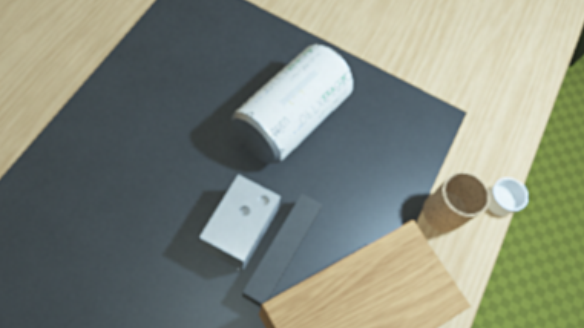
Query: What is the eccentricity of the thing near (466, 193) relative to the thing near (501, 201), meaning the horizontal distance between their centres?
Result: 7 cm
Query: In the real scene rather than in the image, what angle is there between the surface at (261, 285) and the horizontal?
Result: 0 degrees
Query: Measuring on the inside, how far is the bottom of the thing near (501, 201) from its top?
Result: 2 cm
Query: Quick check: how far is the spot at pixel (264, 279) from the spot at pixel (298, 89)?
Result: 19 cm
